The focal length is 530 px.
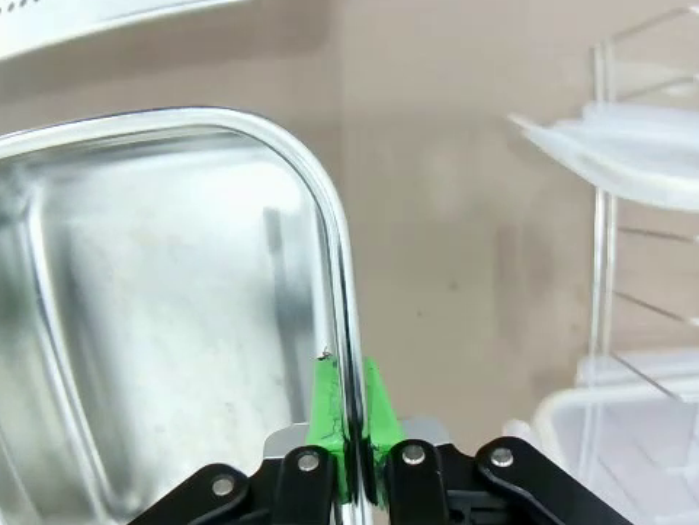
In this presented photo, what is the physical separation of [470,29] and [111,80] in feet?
0.774

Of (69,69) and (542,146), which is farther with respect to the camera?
(69,69)

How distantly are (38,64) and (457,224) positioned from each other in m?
0.321

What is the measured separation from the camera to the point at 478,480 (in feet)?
0.317

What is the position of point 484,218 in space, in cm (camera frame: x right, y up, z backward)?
(7.9, 2.6, -30.0)

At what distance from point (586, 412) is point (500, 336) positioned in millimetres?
72

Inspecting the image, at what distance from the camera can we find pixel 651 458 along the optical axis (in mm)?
301

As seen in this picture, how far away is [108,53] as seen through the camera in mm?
318

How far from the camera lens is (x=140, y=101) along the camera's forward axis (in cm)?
31.8

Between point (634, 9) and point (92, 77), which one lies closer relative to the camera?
point (634, 9)

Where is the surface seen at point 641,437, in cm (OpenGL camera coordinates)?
(19.4, -11.6, -30.1)

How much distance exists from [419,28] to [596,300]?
0.645 feet

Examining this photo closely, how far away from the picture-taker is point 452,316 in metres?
0.308

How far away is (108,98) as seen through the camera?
0.321 meters

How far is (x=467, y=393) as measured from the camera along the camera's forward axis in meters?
0.312

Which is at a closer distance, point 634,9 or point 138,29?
point 634,9

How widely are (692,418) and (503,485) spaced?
0.962 feet

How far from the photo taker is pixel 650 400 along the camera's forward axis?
297 mm

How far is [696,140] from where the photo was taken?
280 mm

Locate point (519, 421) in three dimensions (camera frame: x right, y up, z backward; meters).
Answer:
(0.106, -0.099, -0.309)

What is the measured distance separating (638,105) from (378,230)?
18.1cm
